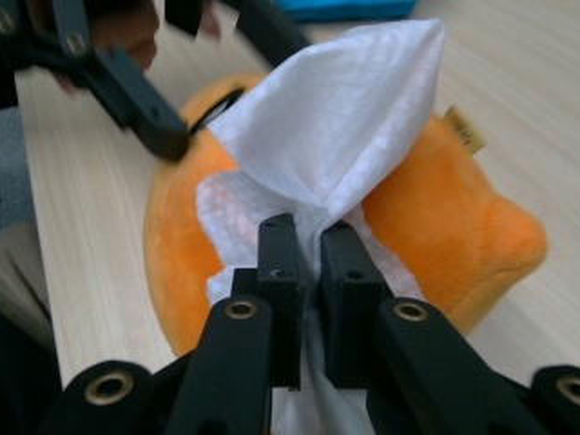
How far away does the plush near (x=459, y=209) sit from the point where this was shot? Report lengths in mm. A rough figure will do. 104 mm
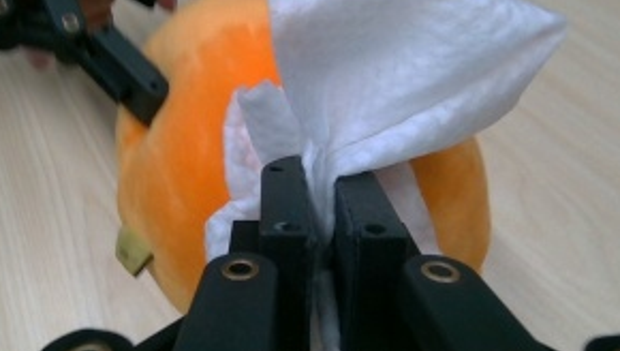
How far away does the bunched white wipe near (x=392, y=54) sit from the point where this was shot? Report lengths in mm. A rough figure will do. 98 mm
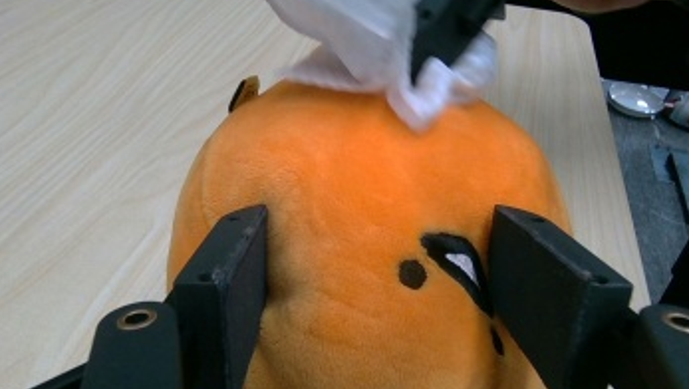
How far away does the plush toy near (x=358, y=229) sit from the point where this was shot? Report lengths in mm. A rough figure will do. 89 mm
